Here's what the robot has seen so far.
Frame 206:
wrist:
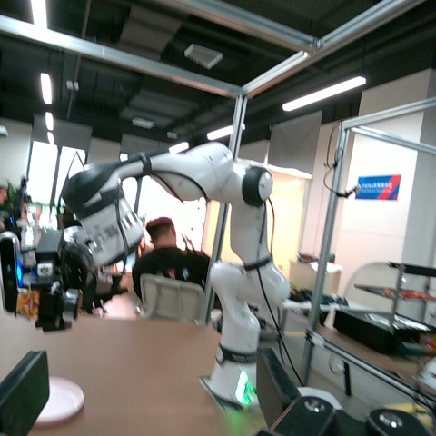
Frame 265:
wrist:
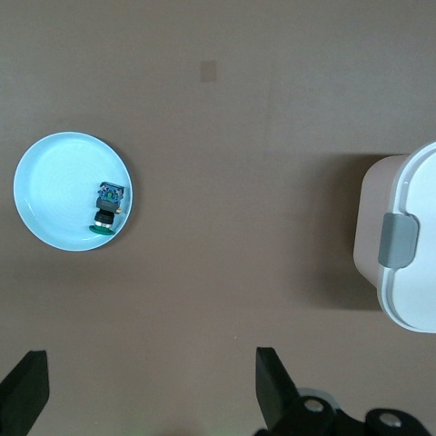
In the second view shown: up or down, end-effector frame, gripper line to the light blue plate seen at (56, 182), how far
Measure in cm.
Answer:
It's 8.9 cm up.
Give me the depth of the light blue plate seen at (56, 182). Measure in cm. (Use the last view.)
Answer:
Approximately 55.1 cm.
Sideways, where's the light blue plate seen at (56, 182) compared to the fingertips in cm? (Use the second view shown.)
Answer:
Best guess: 17.8 cm to the left.
